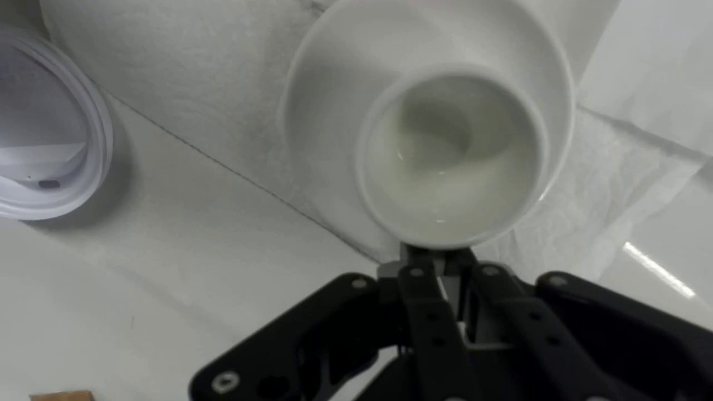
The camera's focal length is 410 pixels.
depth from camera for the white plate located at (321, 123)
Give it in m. Around 0.183 m.
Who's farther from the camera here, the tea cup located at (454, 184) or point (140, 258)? Probably point (140, 258).
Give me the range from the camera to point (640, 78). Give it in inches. Estimated at 6.7 in.
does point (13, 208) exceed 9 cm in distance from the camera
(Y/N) Y.
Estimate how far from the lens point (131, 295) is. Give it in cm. It's 24.5 cm away.
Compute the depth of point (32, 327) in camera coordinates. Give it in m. The depth is 0.264 m.
